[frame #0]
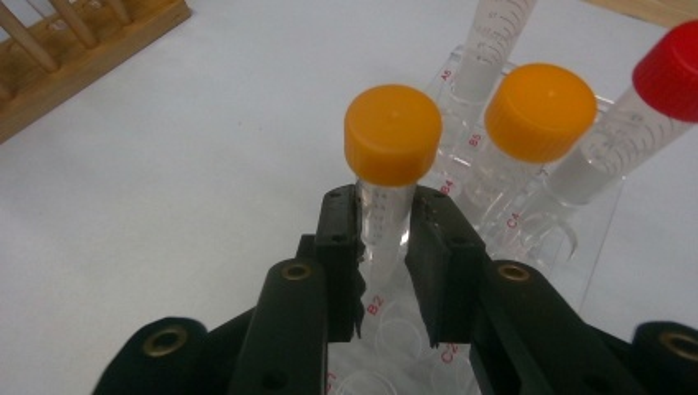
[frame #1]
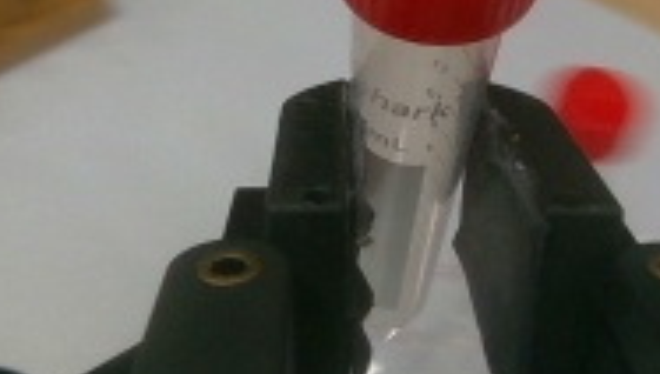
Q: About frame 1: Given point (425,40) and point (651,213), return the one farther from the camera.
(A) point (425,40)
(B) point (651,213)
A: B
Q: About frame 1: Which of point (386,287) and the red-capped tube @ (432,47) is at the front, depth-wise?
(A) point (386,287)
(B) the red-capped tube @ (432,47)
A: B
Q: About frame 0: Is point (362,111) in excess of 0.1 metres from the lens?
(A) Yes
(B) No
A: B
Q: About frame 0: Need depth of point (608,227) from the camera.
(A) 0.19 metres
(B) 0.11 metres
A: A
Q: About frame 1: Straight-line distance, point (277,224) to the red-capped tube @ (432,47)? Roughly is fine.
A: 0.02 metres
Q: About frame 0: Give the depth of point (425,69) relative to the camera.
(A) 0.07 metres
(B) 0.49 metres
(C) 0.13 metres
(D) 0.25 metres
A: D
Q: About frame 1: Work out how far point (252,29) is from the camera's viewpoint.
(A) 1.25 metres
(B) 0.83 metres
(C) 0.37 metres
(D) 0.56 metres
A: C
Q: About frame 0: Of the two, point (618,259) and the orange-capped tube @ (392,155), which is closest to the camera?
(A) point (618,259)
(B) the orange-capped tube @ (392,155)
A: B
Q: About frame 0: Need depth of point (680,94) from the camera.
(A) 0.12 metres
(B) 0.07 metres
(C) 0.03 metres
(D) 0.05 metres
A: B
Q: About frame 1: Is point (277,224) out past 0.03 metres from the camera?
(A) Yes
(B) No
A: A
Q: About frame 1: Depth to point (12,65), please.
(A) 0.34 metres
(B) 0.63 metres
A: A
